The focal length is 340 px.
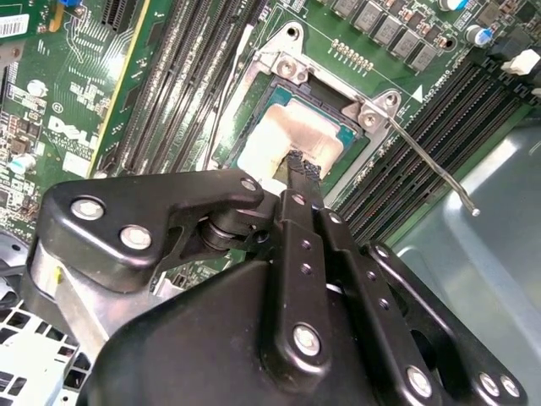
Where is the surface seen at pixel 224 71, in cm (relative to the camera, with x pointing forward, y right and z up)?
(15.3, -2.0, 5.9)

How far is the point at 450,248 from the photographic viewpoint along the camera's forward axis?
173mm

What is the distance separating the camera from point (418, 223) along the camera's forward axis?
0.20 meters

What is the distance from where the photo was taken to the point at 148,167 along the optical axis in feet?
0.58

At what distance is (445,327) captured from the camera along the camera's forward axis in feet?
0.31

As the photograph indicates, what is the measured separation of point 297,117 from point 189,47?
5.7cm

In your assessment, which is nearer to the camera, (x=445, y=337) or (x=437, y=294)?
(x=445, y=337)

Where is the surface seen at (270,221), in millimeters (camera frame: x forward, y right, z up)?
(112, 1, -7)

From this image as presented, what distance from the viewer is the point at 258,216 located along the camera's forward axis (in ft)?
0.36

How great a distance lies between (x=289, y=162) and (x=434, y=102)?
0.250 ft

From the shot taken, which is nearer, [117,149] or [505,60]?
[505,60]

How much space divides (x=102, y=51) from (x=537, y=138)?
0.21m

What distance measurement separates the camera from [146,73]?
14.9cm

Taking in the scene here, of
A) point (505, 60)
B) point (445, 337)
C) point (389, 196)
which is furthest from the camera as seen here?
point (389, 196)

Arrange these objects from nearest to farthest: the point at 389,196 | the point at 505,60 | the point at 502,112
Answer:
the point at 505,60 → the point at 502,112 → the point at 389,196

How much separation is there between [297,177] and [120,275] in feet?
0.31

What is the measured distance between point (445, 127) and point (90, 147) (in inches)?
7.11

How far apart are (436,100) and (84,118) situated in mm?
174

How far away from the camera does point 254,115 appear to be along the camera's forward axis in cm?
16.3

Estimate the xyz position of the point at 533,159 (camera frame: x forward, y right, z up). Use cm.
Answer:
(15.7, 12.5, 2.0)

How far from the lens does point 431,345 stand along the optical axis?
0.318 ft

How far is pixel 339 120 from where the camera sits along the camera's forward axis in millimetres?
162

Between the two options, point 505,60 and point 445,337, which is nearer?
point 445,337
